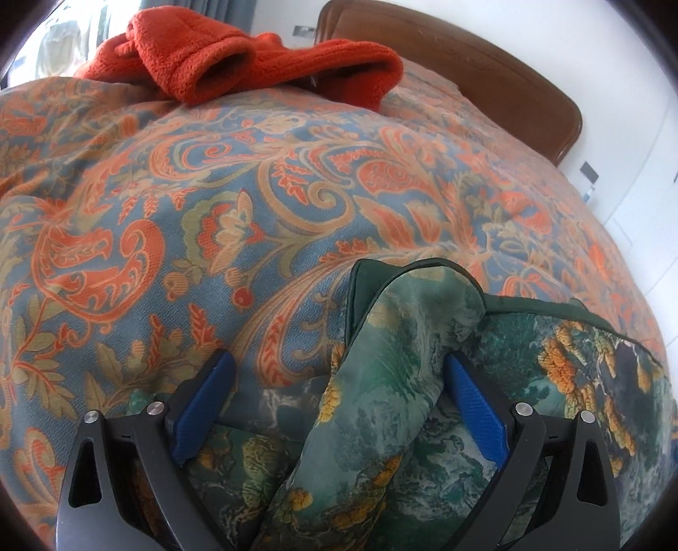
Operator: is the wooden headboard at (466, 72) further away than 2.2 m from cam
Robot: no
